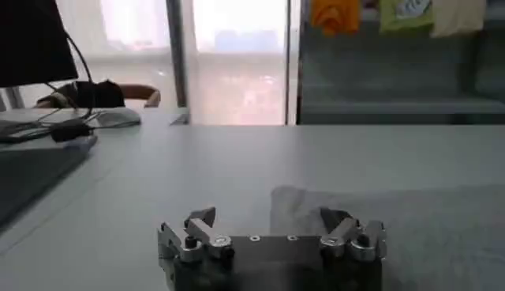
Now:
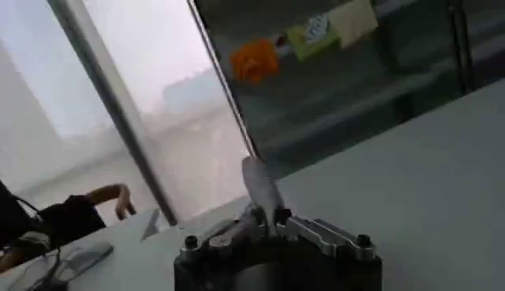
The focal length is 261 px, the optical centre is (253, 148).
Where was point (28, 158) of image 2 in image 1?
[81, 29]
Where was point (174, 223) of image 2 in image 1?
hidden
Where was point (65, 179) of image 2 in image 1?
[105, 64]
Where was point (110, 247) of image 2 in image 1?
[138, 120]
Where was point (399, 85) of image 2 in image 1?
[467, 102]
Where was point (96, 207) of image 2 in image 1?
[125, 99]
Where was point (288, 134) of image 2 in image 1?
[333, 103]
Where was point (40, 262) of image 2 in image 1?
[70, 111]
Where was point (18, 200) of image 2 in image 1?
[71, 45]
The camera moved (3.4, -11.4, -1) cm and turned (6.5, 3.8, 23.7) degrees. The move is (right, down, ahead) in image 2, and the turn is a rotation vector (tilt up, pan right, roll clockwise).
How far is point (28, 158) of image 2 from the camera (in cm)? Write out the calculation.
In image 1: (81, 29)
Lens distortion: small
With the camera's turn undone = (81, 29) rotated by (-6.5, -3.8, -23.7) degrees = (32, 140)
Parallax in y = 140 - 158 = -18 px
Pixels from centre = 140 - 148 = -8 px
Depth = (focal length × move down - pixels from centre × move ahead) / parallax = (261 × (-11.4) - (-8) × (-1)) / (-18) = (-2975.4 - 8) / (-18) = -2983.4 / (-18) = 165.7 cm
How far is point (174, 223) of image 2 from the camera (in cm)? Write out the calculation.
In image 1: hidden, so can't triangulate
Depth by eye ≈ 184.6 cm
